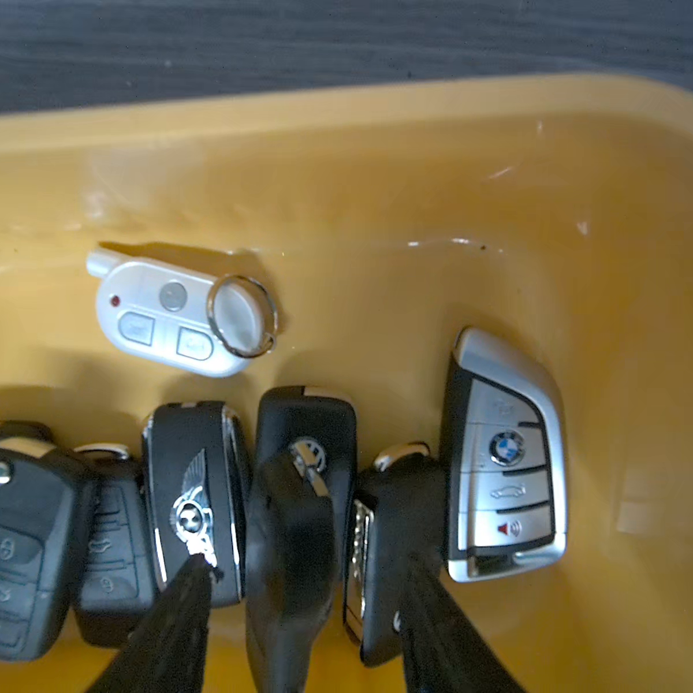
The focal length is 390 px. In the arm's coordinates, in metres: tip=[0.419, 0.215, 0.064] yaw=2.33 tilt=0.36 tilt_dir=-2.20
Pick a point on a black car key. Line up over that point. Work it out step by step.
Black car key: pixel (288, 540)
Where the gripper would land: (318, 570)
Error right in the image ≈ -0.007 m
Error up in the image ≈ 0.010 m
Image right, in the arm's axes = (cos(yaw), sin(yaw)) = (cos(2.33), sin(2.33)) = (-0.688, 0.725)
Image up, in the arm's axes = (-sin(yaw), cos(yaw)) = (-0.725, -0.688)
Move = error right × image right + error up × image up = -0.007 × (-0.688, 0.725) + 0.010 × (-0.725, -0.688) = (-0.002, -0.012) m
New position = tip + move = (0.419, 0.215) + (-0.002, -0.012) = (0.417, 0.203) m
Length of the move = √((-0.002)² + (-0.012)²) = 0.012 m
Lined up before moving (within 0.02 m)? 0.012 < 0.02, so yes
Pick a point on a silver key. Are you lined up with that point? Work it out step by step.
Silver key: pixel (505, 456)
Where the gripper would land: (318, 570)
Error right in the image ≈ 0.055 m
Error up in the image ≈ 0.018 m
Image right, in the arm's axes = (cos(yaw), sin(yaw)) = (cos(2.33), sin(2.33)) = (-0.688, 0.725)
Image up, in the arm's axes = (-sin(yaw), cos(yaw)) = (-0.725, -0.688)
Move = error right × image right + error up × image up = 0.055 × (-0.688, 0.725) + 0.018 × (-0.725, -0.688) = (-0.051, 0.027) m
New position = tip + move = (0.419, 0.215) + (-0.051, 0.027) = (0.368, 0.242) m
Length of the move = √((-0.051)² + 0.027²) = 0.058 m
Lined up (within 0.02 m)? 0.058 ≥ 0.02, so no
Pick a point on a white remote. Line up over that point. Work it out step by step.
White remote: pixel (181, 319)
Where the gripper would land: (318, 570)
Error right in the image ≈ -0.045 m
Error up in the image ≈ 0.056 m
Image right, in the arm's axes = (cos(yaw), sin(yaw)) = (cos(2.33), sin(2.33)) = (-0.688, 0.725)
Image up, in the arm's axes = (-sin(yaw), cos(yaw)) = (-0.725, -0.688)
Move = error right × image right + error up × image up = -0.045 × (-0.688, 0.725) + 0.056 × (-0.725, -0.688) = (-0.010, -0.071) m
New position = tip + move = (0.419, 0.215) + (-0.010, -0.071) = (0.409, 0.144) m
Length of the move = √((-0.010)² + (-0.071)²) = 0.072 m
Lined up before moving (within 0.02 m)? 0.072 ≥ 0.02, so no
